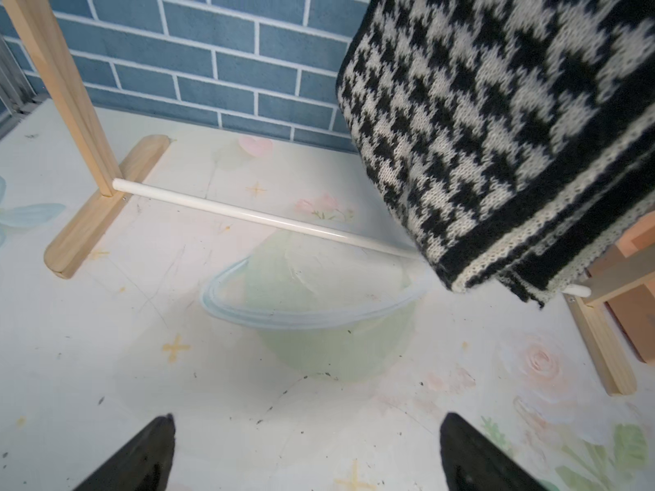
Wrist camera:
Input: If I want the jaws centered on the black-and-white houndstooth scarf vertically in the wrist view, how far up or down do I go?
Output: up by 88 millimeters
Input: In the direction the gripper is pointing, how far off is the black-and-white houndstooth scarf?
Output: roughly 79 millimeters
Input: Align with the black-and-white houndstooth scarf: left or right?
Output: right
